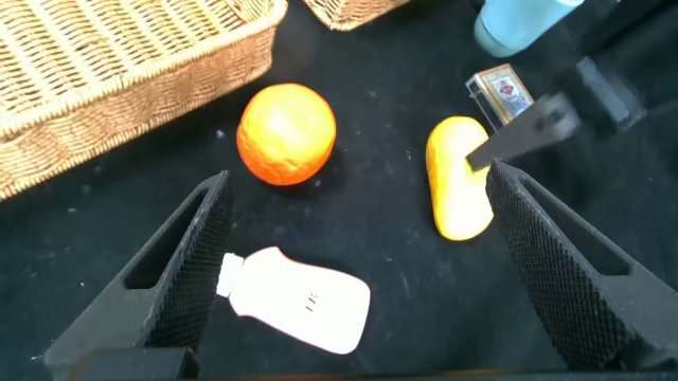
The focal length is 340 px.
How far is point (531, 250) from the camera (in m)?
0.099
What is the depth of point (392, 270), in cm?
29.1
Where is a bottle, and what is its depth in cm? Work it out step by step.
Location: (304, 297)
Edge pixels: (280, 329), (304, 264)
Size in pixels = √((304 - 280)² + (329 - 264)²) = 69 px
True size ≈ 4.6 cm
Distance = focal length × true size / size in pixels = 340 × 4.6 / 69 = 22.7 cm
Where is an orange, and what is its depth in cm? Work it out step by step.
Location: (288, 125)
Edge pixels: (263, 180), (308, 89)
Size in pixels = √((308 - 263)² + (180 - 89)²) = 102 px
True size ≈ 7.4 cm
Distance = focal length × true size / size in pixels = 340 × 7.4 / 102 = 24.7 cm
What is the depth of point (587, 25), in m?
0.530
